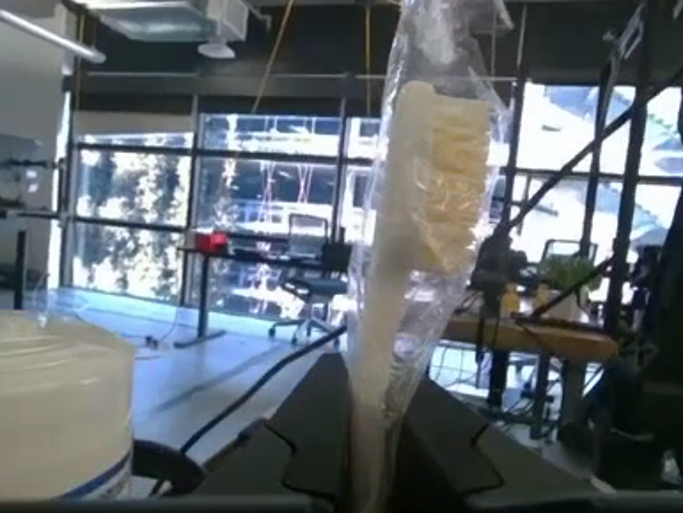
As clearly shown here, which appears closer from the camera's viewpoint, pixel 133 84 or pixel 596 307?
pixel 596 307

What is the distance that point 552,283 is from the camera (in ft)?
6.88

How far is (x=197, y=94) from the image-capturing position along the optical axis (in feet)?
15.96

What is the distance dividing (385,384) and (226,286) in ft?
15.24

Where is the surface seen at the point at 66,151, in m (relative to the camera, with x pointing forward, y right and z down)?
(5.001, -2.459, -0.935)

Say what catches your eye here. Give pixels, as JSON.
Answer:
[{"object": "clear-wrapped toothbrush", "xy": [433, 153]}]

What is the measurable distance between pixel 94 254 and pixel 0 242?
1.05m

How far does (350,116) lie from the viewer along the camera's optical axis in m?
4.57

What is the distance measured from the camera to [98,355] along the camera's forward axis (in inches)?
6.63

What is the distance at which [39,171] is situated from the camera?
13.747 ft

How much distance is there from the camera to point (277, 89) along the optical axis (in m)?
4.72

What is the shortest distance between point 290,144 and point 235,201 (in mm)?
650

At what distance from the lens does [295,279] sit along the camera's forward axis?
4.36 m

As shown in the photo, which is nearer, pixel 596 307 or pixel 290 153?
pixel 596 307

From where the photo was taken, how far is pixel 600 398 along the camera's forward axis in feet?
1.73

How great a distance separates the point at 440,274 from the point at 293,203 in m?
4.58

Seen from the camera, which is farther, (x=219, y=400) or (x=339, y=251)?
(x=339, y=251)

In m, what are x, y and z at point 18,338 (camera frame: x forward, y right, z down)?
(0.169, -0.098, 0.025)
